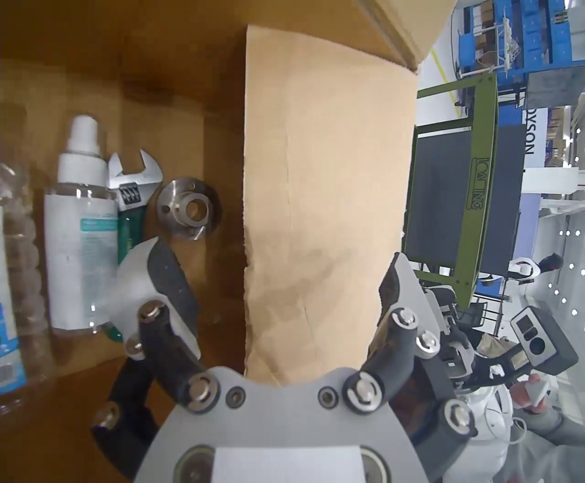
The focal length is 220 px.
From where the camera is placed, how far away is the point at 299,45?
11.6 centimetres

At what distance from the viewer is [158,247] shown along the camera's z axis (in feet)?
0.32

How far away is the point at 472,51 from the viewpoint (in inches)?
128.40

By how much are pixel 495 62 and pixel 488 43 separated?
18.03 inches

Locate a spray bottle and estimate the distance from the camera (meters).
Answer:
(82,228), 0.129 meters

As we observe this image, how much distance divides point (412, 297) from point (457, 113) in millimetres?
4719

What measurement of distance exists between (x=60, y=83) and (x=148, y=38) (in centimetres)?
7.8

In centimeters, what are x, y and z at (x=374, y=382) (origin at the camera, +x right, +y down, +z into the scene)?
(2.5, 3.8, 5.8)

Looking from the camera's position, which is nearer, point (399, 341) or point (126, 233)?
point (399, 341)

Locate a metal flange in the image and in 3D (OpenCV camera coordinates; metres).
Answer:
[188,210], at (-0.089, -0.030, 0.199)

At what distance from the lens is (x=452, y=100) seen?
3154 mm

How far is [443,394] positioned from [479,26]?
233.59 inches

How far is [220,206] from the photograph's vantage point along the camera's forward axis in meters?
0.23

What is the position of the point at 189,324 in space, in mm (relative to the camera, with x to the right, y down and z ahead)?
(-41, 35, 92)

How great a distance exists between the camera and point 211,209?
213 mm

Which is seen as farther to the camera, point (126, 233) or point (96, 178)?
point (126, 233)

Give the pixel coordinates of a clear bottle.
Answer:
(13, 284)

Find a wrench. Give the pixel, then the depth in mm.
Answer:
(133, 183), 166 mm

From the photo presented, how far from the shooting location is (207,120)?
20.4cm

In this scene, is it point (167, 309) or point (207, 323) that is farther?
point (207, 323)

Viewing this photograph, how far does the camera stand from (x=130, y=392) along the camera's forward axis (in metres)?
0.07
